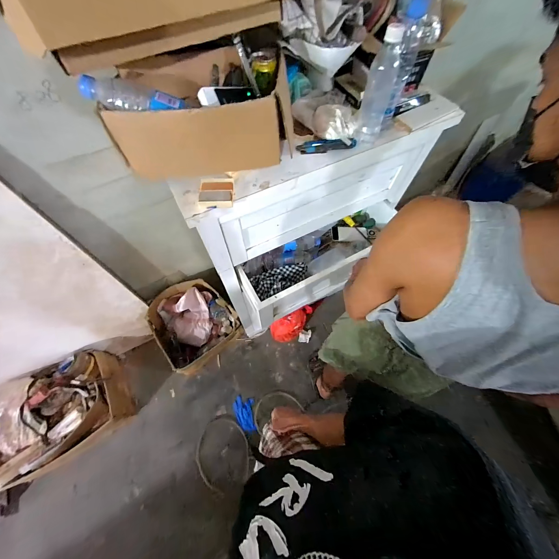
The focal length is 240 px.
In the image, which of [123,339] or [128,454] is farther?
[123,339]

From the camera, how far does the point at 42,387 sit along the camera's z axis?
1.176m

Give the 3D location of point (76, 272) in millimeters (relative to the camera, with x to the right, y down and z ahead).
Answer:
(-800, -26, 963)

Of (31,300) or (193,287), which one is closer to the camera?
(31,300)

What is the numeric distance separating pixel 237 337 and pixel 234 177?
48.48 inches

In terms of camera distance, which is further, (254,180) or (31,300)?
(31,300)

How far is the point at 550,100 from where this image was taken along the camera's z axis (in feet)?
0.746

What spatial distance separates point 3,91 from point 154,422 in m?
1.472

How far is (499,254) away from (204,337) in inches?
52.79

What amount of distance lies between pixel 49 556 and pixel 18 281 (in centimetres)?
127.9

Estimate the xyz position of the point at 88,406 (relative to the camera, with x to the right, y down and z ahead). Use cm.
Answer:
(-99.2, 66.2, 126.7)

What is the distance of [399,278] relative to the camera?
1.178 ft

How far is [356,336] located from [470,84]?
1546mm

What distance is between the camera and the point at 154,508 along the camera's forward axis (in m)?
1.200

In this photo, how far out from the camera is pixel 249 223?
64.4cm

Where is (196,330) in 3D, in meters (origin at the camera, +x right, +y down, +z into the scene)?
(-0.460, 0.280, 1.349)

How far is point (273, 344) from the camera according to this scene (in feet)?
5.192

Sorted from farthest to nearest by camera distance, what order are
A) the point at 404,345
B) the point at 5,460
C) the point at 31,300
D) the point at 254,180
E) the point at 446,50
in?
the point at 446,50, the point at 5,460, the point at 31,300, the point at 254,180, the point at 404,345

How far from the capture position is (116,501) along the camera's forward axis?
1.208 meters

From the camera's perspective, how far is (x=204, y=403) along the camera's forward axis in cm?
141.8

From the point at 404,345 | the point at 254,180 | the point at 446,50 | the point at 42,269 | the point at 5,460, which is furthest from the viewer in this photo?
the point at 446,50

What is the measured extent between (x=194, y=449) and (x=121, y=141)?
4.875 feet

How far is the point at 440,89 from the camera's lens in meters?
1.442
